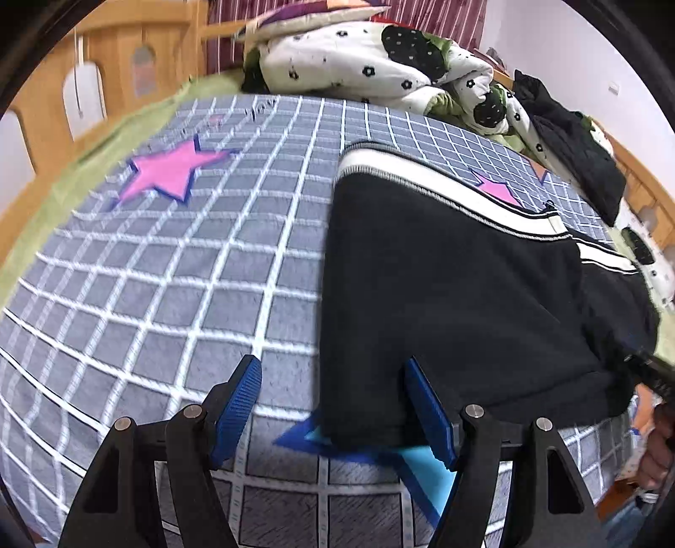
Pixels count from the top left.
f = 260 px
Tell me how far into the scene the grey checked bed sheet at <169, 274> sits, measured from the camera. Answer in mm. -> About 166 mm.
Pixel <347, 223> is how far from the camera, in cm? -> Depth: 16.8 cm.
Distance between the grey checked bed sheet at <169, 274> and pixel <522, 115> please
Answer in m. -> Somewhere around 0.918 m.
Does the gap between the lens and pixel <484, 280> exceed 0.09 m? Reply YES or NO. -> YES.
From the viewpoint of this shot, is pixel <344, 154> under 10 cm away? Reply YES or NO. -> NO.
